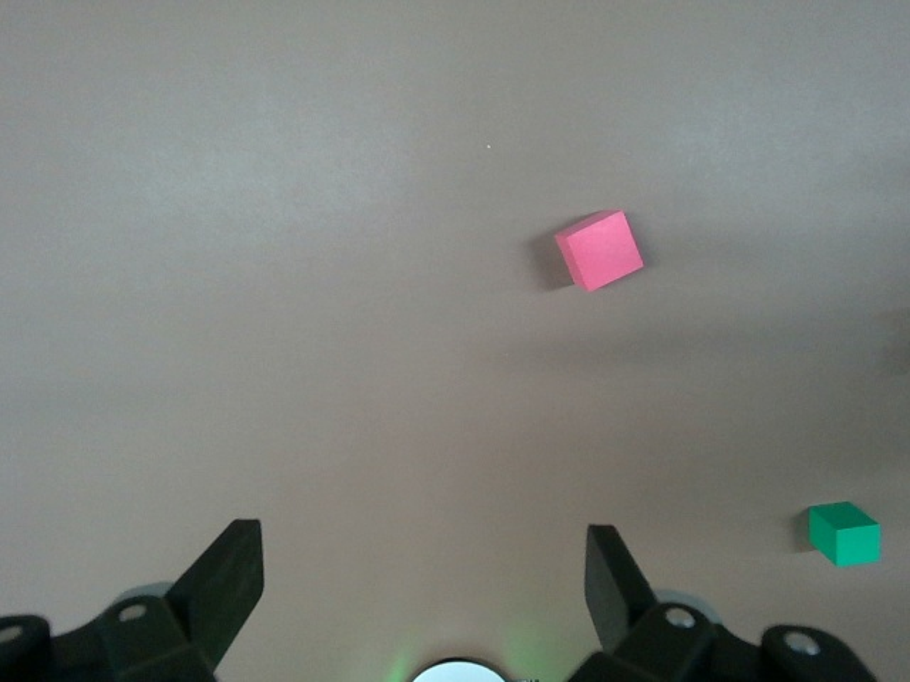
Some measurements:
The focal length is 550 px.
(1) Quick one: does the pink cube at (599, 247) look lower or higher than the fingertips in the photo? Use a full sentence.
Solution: In the photo, the pink cube at (599, 247) appears higher than the fingertips.
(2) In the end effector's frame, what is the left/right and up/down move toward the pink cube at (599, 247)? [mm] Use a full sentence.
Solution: In the tool frame, pointing the fingers straight at the pink cube at (599, 247) calls for a shift of 144 millimetres right and 125 millimetres up.
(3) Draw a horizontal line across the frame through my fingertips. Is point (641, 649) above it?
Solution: No.
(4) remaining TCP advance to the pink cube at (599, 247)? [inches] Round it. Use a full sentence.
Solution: Moving straight along its axis, the tool tip reaches the level of the pink cube at (599, 247) after 15 inches.
